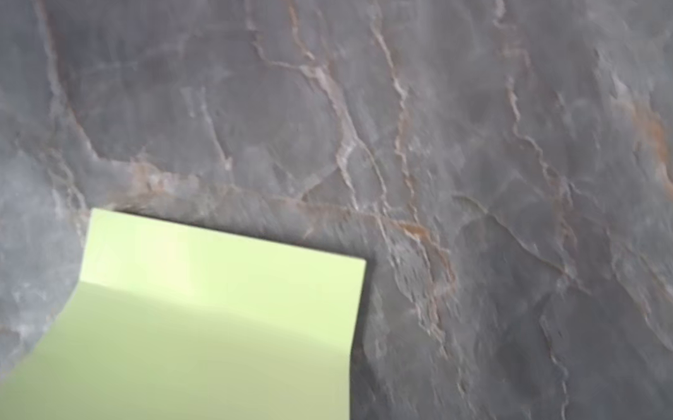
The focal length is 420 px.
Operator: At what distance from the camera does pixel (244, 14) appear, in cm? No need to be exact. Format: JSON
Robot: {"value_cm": 13}
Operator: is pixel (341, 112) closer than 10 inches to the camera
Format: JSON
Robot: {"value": true}
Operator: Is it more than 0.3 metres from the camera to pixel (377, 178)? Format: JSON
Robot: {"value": false}
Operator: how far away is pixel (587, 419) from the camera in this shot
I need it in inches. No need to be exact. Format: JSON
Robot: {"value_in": 5}
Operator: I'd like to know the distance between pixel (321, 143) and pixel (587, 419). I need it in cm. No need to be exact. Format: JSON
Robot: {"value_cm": 12}
